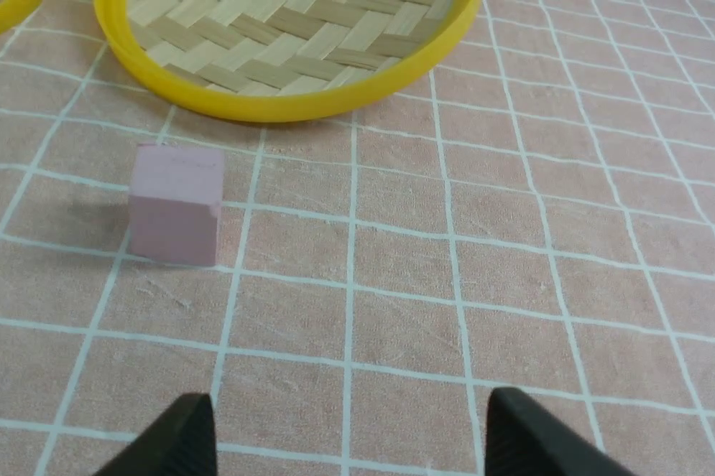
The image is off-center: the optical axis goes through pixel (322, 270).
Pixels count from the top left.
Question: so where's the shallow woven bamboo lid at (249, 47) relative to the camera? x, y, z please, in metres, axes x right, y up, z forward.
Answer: (-0.042, 0.127, 0.372)

